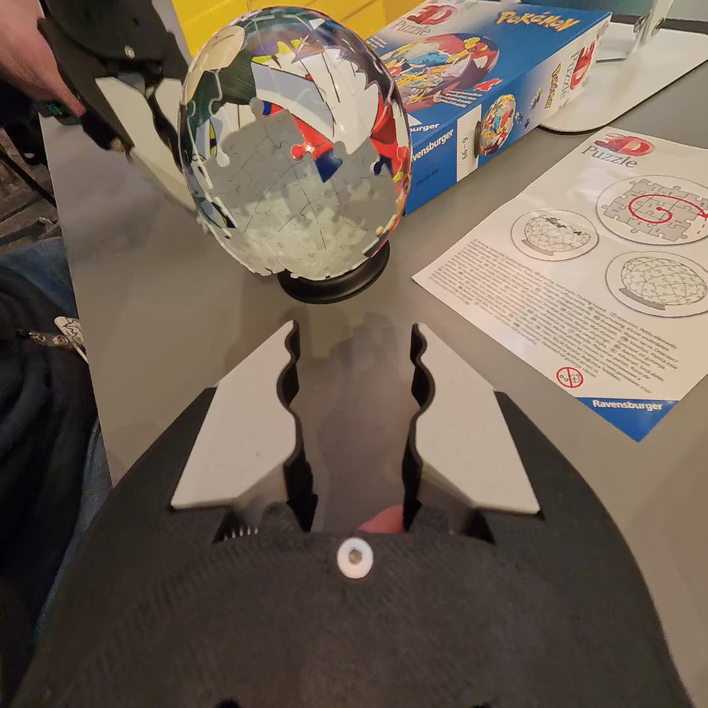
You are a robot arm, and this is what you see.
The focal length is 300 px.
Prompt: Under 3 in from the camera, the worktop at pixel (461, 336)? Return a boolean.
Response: false

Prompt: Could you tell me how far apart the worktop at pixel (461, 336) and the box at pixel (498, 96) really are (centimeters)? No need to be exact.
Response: 18 cm

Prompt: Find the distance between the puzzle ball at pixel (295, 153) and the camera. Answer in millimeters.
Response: 122 mm

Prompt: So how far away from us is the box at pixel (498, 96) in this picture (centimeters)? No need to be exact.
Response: 21 cm

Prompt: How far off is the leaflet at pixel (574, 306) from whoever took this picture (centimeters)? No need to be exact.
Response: 17 cm

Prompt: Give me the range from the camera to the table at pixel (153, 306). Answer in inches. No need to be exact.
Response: 10 in

